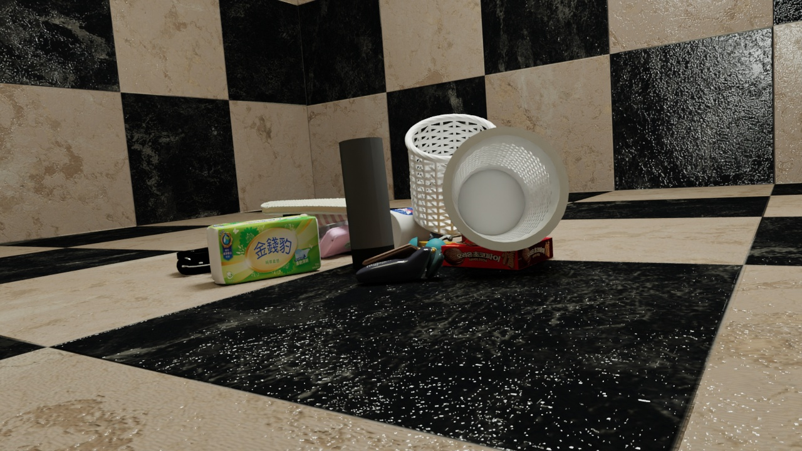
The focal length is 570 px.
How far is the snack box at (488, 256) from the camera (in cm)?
103.4
